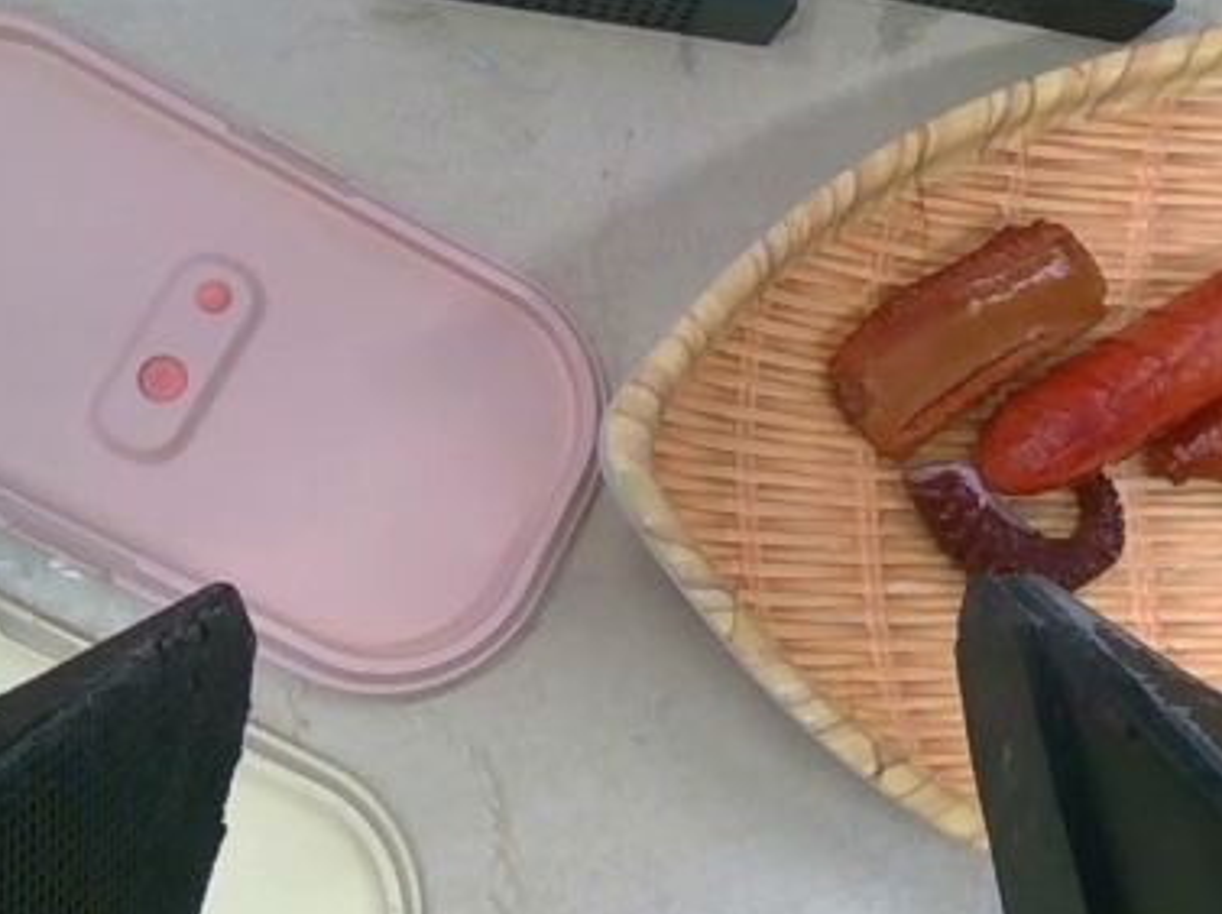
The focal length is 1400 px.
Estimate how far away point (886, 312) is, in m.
0.319
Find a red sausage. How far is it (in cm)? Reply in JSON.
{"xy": [1220, 332], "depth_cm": 33.8}
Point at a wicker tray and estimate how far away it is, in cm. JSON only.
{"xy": [1181, 147], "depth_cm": 35.6}
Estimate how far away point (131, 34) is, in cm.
31.8
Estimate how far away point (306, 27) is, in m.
0.329
